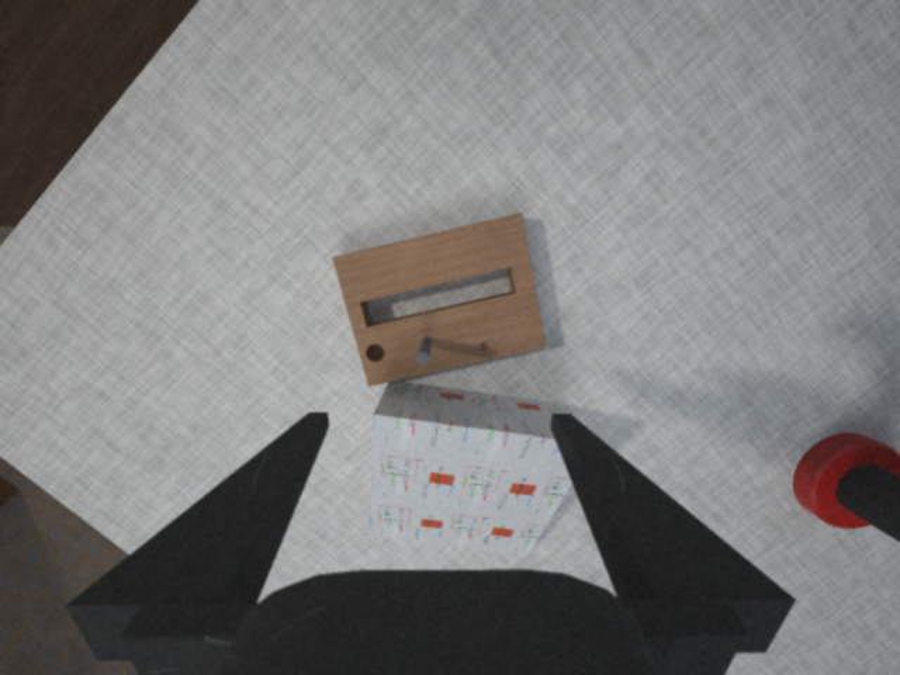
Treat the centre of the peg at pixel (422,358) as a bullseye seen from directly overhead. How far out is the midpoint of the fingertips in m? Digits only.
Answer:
0.014
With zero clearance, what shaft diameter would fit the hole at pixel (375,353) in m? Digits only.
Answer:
0.015
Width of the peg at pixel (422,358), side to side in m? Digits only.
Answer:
0.008
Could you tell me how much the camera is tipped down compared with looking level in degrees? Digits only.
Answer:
79
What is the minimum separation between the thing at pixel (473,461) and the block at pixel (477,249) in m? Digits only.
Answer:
0.005
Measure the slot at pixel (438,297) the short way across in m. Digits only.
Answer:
0.021
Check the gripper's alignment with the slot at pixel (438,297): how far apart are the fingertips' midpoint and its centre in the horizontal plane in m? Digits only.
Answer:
0.031
